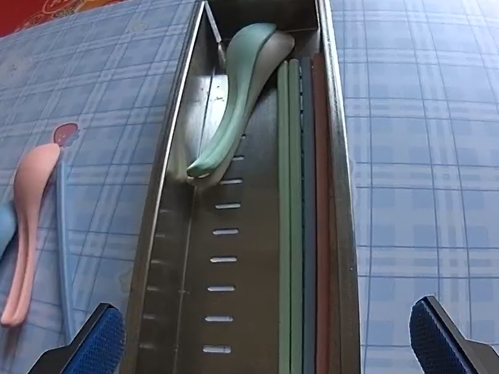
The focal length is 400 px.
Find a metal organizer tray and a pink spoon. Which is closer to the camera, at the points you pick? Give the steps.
Metal organizer tray: pixel (200, 357), depth ≈ 18.5 cm
Pink spoon: pixel (38, 162), depth ≈ 25.3 cm
Depths: 18.5 < 25.3
Answer: metal organizer tray
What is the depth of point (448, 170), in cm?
20.7
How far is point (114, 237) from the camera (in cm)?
22.9
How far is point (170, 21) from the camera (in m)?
0.329
